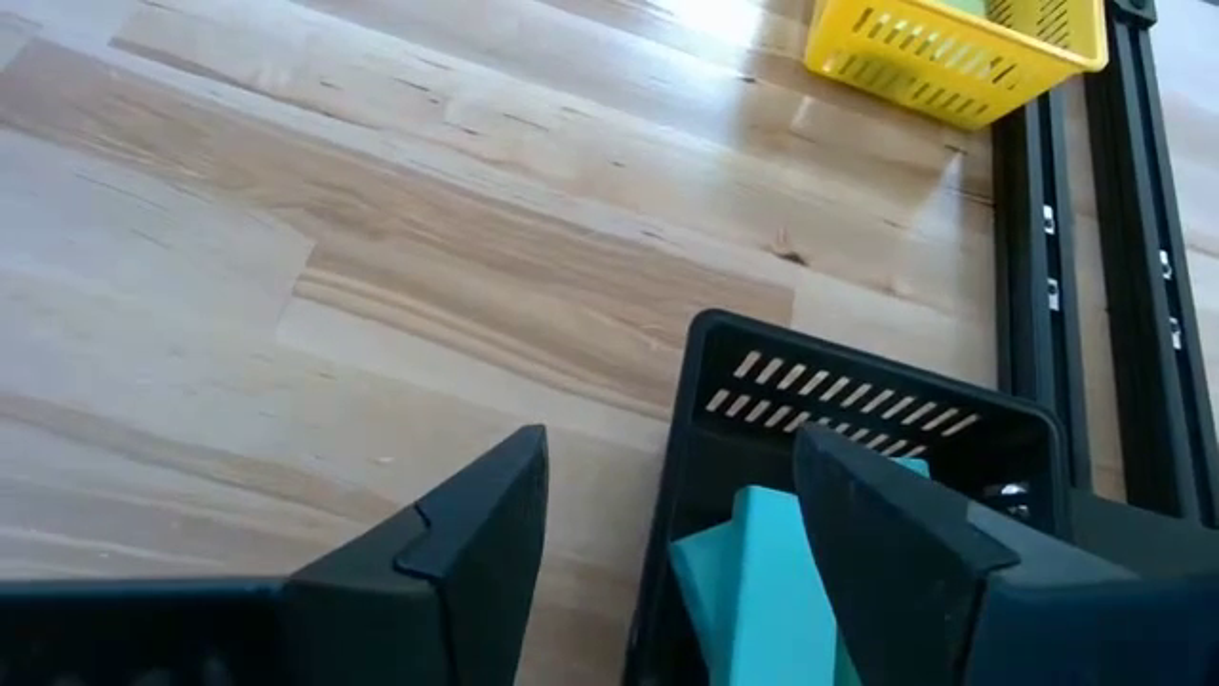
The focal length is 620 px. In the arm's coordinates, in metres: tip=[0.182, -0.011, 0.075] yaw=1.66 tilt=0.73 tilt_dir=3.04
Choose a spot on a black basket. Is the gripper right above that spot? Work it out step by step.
Black basket: at (772, 380)
Where the gripper would land: (604, 507)
Error right in the picture ~ 0.045 m
Error up in the picture ~ 0.035 m
Picture right, in the arm's axes = (cos(yaw), sin(yaw)) = (cos(1.66), sin(1.66)) = (-0.089, 0.996)
Picture up, in the arm's axes = (-sin(yaw), cos(yaw)) = (-0.996, -0.089)
Move = error right * picture right + error up * picture up = 0.045 * (-0.089, 0.996) + 0.035 * (-0.996, -0.089) = (-0.039, 0.042) m
New position = tip + move = (0.182, -0.011) + (-0.039, 0.042) = (0.143, 0.031) m
Distance to move = sqrt((-0.039)**2 + 0.042**2) = 0.057 m
Lined up (within 0.02 m)? 0.057 >= 0.02, so no
